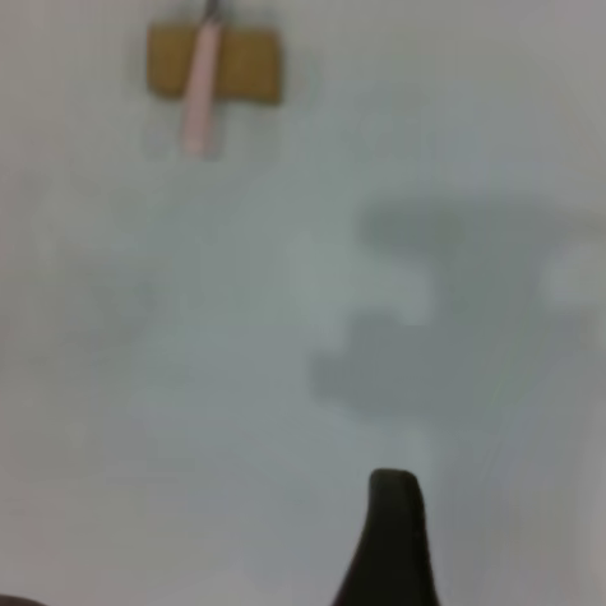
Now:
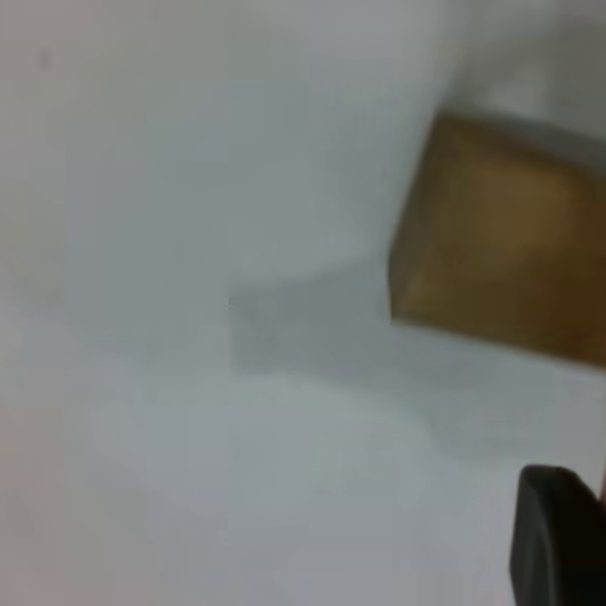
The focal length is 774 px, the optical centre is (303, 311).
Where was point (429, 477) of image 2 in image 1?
[213, 201]
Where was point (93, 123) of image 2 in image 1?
[43, 59]
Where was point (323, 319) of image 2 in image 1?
[148, 128]
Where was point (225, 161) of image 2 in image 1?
[96, 65]
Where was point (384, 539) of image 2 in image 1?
[201, 242]
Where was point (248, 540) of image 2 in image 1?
[137, 258]
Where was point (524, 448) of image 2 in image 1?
[250, 175]
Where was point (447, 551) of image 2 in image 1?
[232, 243]
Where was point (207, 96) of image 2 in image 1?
[85, 40]
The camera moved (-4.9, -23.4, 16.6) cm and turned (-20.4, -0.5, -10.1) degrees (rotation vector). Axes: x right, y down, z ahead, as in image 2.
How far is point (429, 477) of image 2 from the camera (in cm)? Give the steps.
Same point in image 1: (213, 201)
Lens distortion: small
Without the rotation = (213, 201) rotated by (20.4, 0.5, 10.1) degrees = (259, -124)
Shift in y = -124 - 477 = -601 px
Pixels from centre = -124 - 311 = -435 px
Depth = (focal length × move down - pixels from centre × move ahead) / shift = (774 × (-23.4) - (-435) × 16.6) / (-601) = (-18111.6 - (-7221)) / (-601) = -10890.6 / (-601) = 18.1 cm
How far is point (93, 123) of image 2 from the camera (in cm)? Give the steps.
Same point in image 1: (43, 59)
Lens distortion: small
Without the rotation = (43, 59) rotated by (20.4, 0.5, 10.1) degrees = (79, -357)
Shift in y = -357 - 123 = -480 px
Pixels from centre = -357 - 311 = -668 px
Depth = (focal length × move down - pixels from centre × move ahead) / shift = (774 × (-23.4) - (-668) × 16.6) / (-480) = (-18111.6 - (-11088.8)) / (-480) = -7022.8 / (-480) = 14.6 cm
